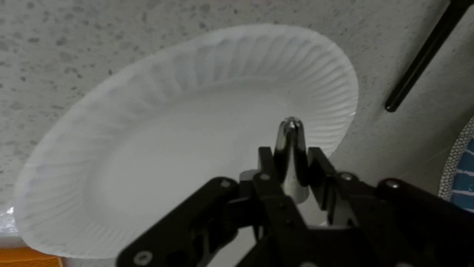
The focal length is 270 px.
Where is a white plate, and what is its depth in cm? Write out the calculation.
Pixel: (168, 128)
Endpoints: (15, 211), (344, 55)
Size in pixels = sqrt((344 - 15)^2 + (211 - 55)^2) = 364 px
True size: about 18.5 cm
Depth = focal length * true size / size in pixels = 270 * 18.5 / 364 = 13.7 cm
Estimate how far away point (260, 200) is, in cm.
10.4
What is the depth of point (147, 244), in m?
0.09
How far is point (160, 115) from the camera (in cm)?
13.6
